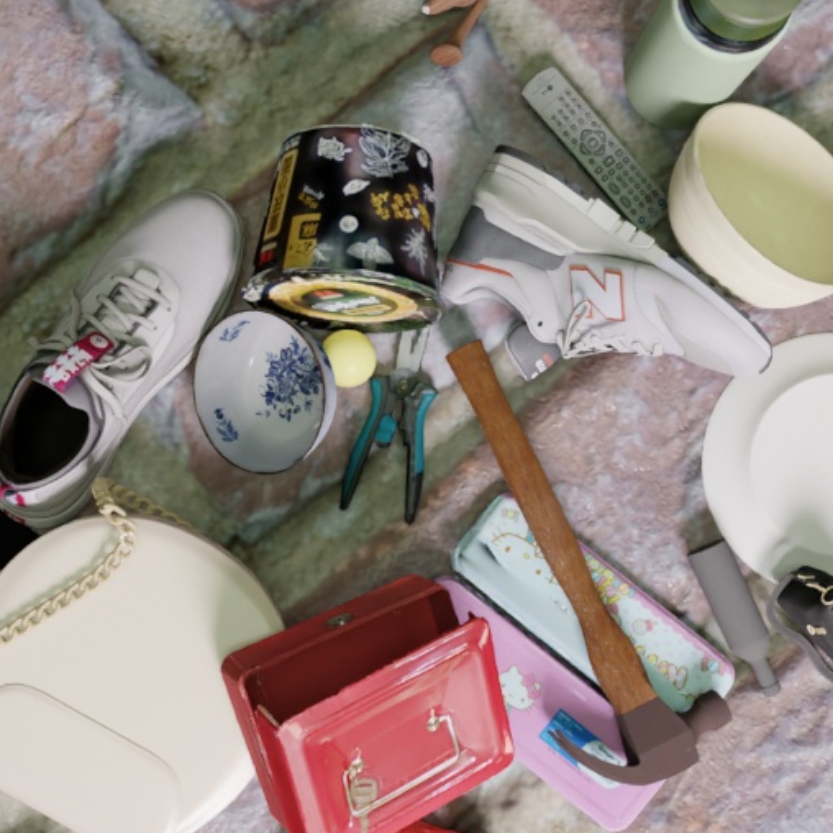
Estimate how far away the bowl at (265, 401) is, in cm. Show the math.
Edges: (265, 311), (265, 473)
Real span across the line of sight ≈ 11.1 cm
Span in the image = 473 - 311 = 162 px
Focal length ≈ 1500 px
Distance from the camera = focal length · real span / span in the image = 1500 · 11.1 / 162 = 102.8 cm
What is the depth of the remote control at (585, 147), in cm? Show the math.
Edges: (534, 74), (659, 222)
Real span across the line of sight ≈ 13.8 cm
Span in the image = √((659 - 534)² + (222 - 74)²) = 194 px
Distance from the camera = focal length · real span / span in the image = 1500 · 13.8 / 194 = 106.7 cm
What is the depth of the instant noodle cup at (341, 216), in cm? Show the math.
Edges: (341, 125), (341, 328)
Real span across the line of sight ≈ 13.7 cm
Span in the image = 328 - 125 = 203 px
Distance from the camera = focal length · real span / span in the image = 1500 · 13.7 / 203 = 101.2 cm
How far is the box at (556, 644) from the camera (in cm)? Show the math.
Edges: (491, 500), (731, 689)
Real span across the line of sight ≈ 21.3 cm
Span in the image = √((731 - 491)² + (689 - 500)²) = 305 px
Distance from the camera = focal length · real span / span in the image = 1500 · 21.3 / 305 = 104.8 cm
